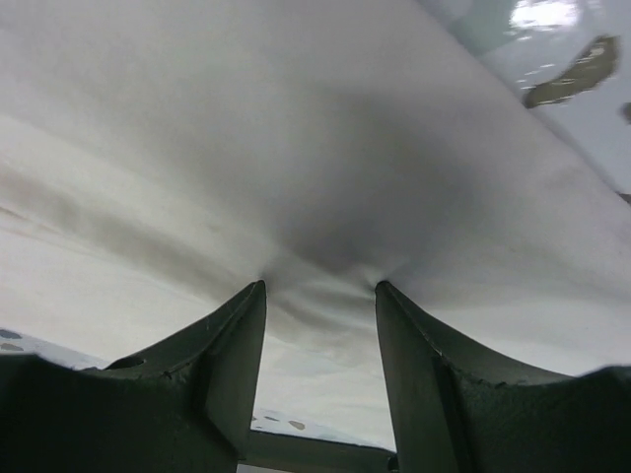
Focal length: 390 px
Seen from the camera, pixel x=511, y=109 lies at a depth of 3.4 inches.
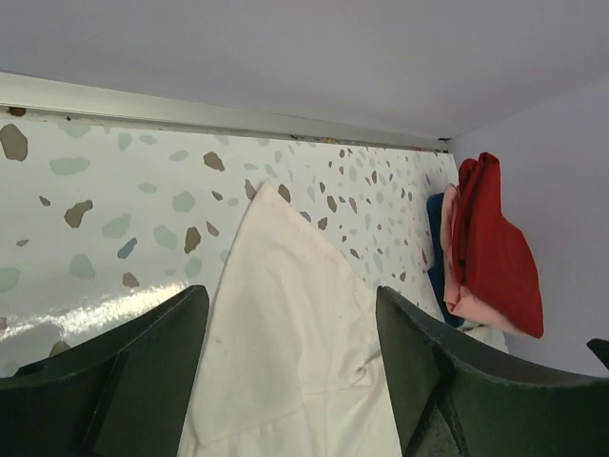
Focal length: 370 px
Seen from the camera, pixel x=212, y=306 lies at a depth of 10.4 inches.
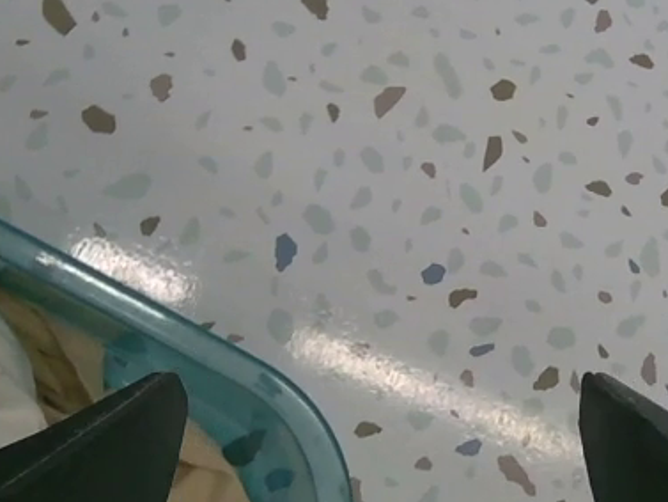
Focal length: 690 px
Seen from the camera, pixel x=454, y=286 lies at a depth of 16.2 inches.
